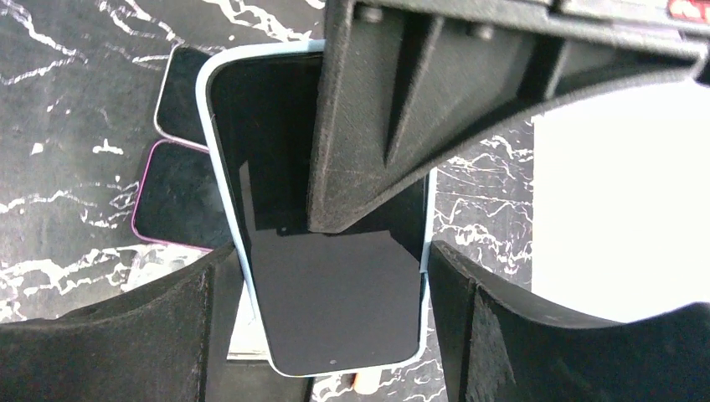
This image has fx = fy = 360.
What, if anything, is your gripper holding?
It is holding a flat, phone-like object with a black face and a pale blue rim.
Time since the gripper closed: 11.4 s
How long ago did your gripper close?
11.4 s
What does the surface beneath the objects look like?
Dark marble with white veins
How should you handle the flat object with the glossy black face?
Grip its edges gently; don't drop it
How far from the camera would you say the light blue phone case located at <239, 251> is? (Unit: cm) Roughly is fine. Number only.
13
